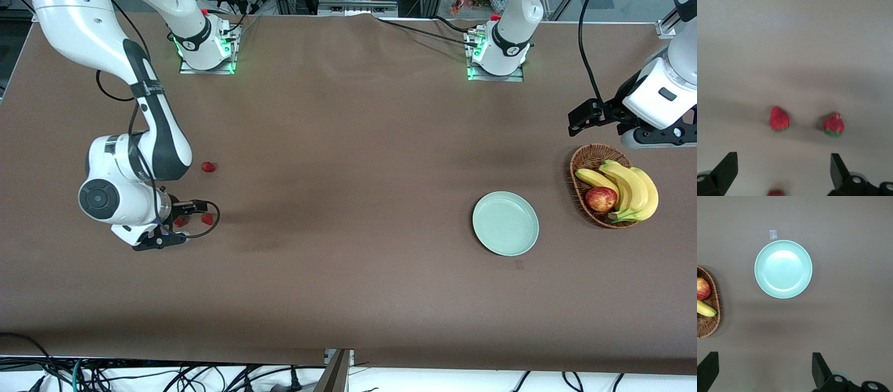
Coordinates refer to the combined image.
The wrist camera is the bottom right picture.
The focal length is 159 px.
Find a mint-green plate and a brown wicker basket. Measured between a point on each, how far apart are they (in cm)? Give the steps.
Mint-green plate: at (782, 268), depth ~ 55.6 cm
Brown wicker basket: at (705, 323), depth ~ 60.3 cm
Offset across the image ~ 35.6 cm
Depth offset = 60.3 - 55.6 = 4.7 cm
Distance = sqrt(offset across the image**2 + depth offset**2) = sqrt(35.6**2 + 4.7**2) = 35.9 cm
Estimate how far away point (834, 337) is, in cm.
59.5
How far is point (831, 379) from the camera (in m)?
0.104
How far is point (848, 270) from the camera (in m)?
0.551
